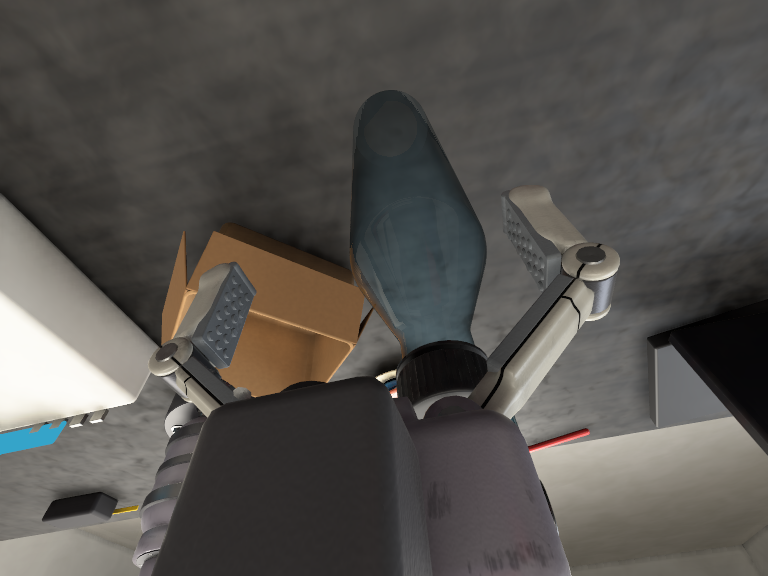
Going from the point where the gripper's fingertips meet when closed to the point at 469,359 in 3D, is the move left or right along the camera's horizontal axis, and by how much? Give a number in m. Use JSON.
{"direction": "right", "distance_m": 0.033}

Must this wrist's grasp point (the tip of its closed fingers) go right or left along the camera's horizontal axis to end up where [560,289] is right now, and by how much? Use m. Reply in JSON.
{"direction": "right", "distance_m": 0.045}

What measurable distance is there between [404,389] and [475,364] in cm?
2.4

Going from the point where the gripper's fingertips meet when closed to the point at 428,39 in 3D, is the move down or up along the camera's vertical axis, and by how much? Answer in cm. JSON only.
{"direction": "up", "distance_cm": 19.0}

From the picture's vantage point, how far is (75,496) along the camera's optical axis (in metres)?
0.813

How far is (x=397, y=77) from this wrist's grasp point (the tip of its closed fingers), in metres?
0.255

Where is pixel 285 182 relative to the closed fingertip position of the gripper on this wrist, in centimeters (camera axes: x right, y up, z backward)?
(-9.6, 9.3, -24.6)

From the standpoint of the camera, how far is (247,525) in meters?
0.032

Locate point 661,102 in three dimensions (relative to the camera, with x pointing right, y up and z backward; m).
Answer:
(0.262, 0.175, -0.344)

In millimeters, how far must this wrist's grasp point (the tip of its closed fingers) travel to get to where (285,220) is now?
299

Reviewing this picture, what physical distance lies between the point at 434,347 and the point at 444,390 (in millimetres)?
17

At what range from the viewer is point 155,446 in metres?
0.698

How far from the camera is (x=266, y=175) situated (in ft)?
1.211

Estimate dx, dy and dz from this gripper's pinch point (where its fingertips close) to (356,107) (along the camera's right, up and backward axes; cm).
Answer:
(-2.0, 14.9, -20.4)

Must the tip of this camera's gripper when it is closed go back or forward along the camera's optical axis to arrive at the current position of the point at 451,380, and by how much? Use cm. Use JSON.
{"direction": "back", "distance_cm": 1.9}

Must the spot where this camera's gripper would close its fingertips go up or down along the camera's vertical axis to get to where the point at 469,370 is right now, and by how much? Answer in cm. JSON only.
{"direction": "down", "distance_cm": 4.1}

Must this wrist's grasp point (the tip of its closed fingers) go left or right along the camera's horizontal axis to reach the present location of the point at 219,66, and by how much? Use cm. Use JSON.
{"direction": "left", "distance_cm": 13.3}

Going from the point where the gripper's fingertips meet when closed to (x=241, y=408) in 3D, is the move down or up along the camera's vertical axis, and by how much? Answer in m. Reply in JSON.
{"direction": "down", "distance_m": 0.029}

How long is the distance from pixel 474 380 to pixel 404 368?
0.024 m

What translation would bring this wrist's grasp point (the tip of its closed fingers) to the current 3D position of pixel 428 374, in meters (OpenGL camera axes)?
(0.019, -0.043, 0.014)
